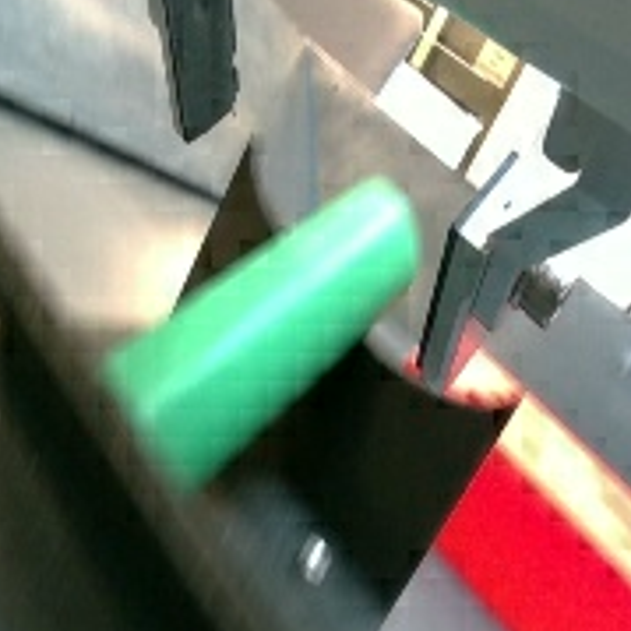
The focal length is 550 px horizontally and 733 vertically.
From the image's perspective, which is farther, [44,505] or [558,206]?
[44,505]

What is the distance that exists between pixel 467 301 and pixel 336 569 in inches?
3.57

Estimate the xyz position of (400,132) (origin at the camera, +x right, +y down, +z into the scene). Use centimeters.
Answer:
(9.9, -16.2, 65.6)

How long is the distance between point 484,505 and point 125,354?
184 millimetres

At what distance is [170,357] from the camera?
124 millimetres

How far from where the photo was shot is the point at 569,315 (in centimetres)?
56.8

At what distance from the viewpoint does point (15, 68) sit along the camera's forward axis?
0.31 metres

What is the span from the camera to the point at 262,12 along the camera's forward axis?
0.60 meters

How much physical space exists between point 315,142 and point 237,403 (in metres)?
0.58

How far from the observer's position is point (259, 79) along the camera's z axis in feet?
1.90

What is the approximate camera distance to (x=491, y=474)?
0.825 feet

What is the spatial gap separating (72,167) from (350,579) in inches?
9.32

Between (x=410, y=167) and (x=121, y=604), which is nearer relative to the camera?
(x=121, y=604)

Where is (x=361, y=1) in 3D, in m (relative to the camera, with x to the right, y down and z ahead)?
(0.089, -0.465, 1.092)

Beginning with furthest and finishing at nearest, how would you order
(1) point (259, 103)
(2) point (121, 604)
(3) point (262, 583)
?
(1) point (259, 103), (3) point (262, 583), (2) point (121, 604)

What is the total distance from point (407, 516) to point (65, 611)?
0.10 metres

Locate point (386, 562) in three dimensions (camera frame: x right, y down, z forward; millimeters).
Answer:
(23, 61, 180)

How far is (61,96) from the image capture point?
0.33 meters

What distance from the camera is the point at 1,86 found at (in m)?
0.30

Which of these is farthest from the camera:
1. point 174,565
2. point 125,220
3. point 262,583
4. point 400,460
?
point 125,220

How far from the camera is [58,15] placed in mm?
340

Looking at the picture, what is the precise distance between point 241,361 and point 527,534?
0.17 meters

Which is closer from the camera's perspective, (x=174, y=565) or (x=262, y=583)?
(x=174, y=565)
